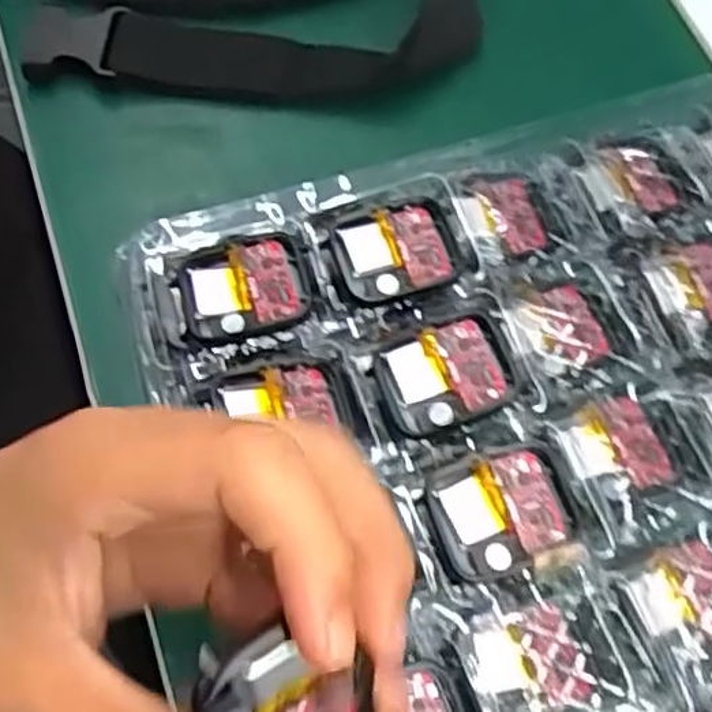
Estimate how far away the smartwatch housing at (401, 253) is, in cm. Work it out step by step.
Endpoints: (338, 269), (447, 236)
Real size: about 4.1 cm
Size in pixels = sqrt((447 - 338)^2 + (269 - 236)^2) = 114 px
Focal length: about 860 px
Distance = focal length * real size / size in pixels = 860 * 4.1 / 114 = 30.9 cm
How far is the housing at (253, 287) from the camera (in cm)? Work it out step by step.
Endpoints: (179, 301), (307, 273)
Real size: about 4.5 cm
Size in pixels = sqrt((307 - 179)^2 + (301 - 273)^2) = 131 px
Distance = focal length * real size / size in pixels = 860 * 4.5 / 131 = 29.5 cm
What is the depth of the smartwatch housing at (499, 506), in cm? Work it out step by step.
Endpoints: (436, 534), (563, 491)
Real size: about 4.2 cm
Size in pixels = sqrt((563 - 436)^2 + (534 - 491)^2) = 134 px
Distance = focal length * real size / size in pixels = 860 * 4.2 / 134 = 27.0 cm
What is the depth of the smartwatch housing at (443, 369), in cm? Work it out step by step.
Endpoints: (386, 402), (503, 357)
Real size: about 4.2 cm
Size in pixels = sqrt((503 - 386)^2 + (402 - 357)^2) = 125 px
Distance = focal length * real size / size in pixels = 860 * 4.2 / 125 = 28.9 cm
